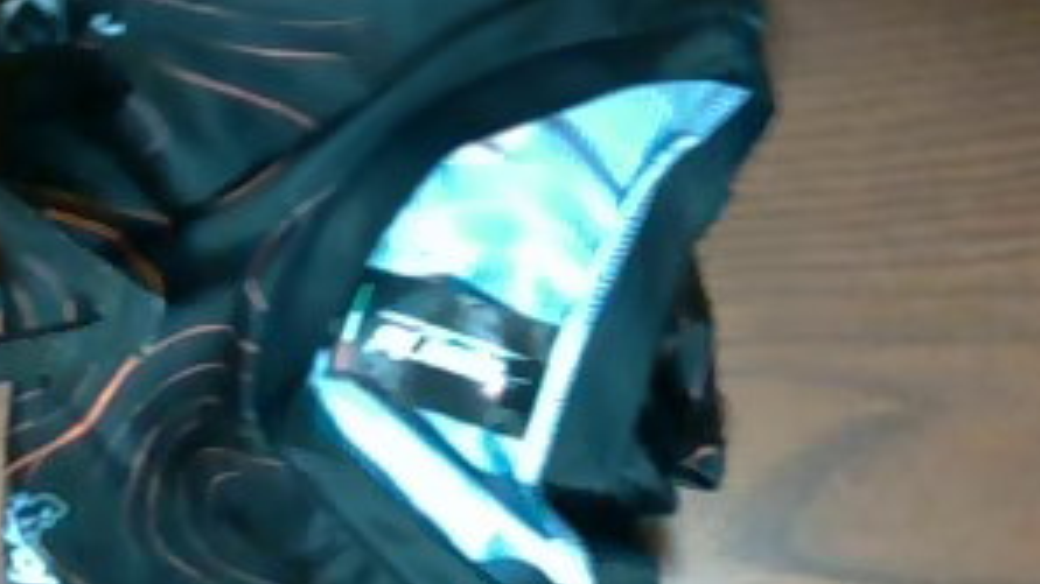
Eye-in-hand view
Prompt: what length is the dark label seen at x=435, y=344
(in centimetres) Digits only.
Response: 5.1

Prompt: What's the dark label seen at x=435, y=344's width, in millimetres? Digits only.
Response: 33

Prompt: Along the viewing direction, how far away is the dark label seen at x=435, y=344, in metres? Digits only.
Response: 0.288

